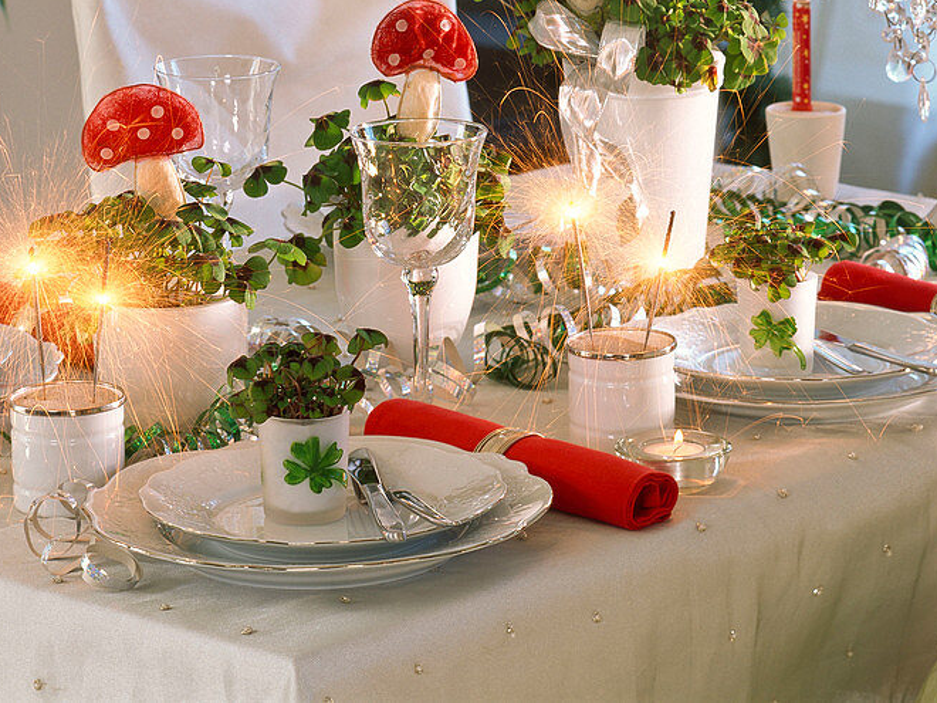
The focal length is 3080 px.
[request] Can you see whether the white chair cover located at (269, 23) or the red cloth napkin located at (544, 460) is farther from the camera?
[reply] The white chair cover
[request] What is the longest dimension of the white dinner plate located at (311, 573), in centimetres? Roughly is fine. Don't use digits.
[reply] Twenty-five centimetres
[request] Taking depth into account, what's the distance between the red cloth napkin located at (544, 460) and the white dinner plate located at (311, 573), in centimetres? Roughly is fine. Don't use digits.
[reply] Eighteen centimetres
